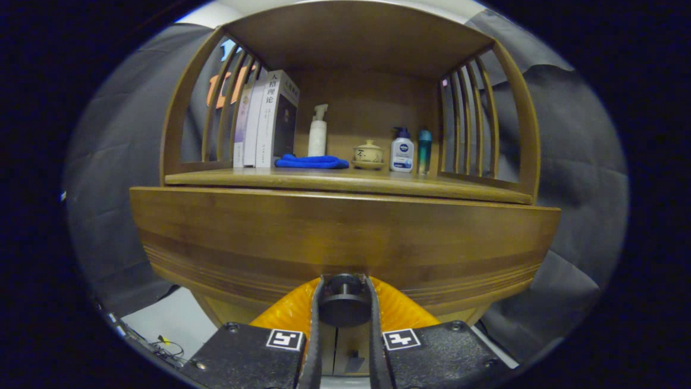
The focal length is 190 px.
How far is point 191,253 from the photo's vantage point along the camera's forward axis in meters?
0.156

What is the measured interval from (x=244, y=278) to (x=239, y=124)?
0.371 m

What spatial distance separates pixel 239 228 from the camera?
0.495 ft

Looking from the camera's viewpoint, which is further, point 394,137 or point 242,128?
point 394,137

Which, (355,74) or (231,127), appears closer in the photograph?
(231,127)

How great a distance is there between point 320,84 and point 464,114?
41.1cm

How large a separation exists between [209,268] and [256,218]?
4.14 inches

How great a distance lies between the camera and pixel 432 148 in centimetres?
50.4

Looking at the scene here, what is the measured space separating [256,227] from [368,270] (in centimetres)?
10.9

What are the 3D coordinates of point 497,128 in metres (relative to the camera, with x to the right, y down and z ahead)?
(0.278, -0.145, 0.245)

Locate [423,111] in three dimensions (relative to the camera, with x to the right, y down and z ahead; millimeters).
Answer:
(229, -287, 488)

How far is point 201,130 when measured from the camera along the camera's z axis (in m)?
0.777

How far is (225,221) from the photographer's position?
15.0cm

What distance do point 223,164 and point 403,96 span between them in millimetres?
524

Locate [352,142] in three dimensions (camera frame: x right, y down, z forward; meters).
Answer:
(0.019, -0.166, 0.518)

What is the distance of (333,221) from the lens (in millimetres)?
151

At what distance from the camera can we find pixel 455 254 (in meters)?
0.158

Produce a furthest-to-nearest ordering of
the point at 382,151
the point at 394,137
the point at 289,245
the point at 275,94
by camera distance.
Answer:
1. the point at 394,137
2. the point at 382,151
3. the point at 275,94
4. the point at 289,245

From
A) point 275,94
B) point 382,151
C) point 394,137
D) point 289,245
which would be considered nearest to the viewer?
point 289,245

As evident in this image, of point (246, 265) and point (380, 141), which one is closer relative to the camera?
point (246, 265)

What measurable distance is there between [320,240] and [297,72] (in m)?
0.603

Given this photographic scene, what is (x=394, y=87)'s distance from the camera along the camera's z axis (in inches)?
18.82

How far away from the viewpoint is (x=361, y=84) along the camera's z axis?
1.579 ft
